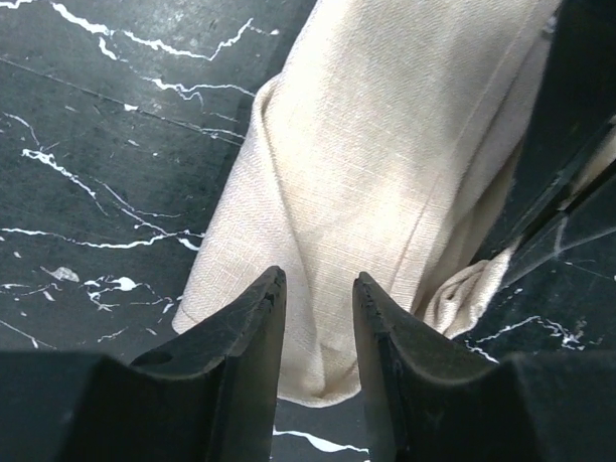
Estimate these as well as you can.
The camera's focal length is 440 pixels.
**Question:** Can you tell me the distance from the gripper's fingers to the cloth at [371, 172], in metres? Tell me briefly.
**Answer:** Roughly 0.050 m.

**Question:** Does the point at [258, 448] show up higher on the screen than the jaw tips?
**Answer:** No.

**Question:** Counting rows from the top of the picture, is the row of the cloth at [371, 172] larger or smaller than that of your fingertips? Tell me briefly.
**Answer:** The row number is smaller for the cloth at [371, 172].

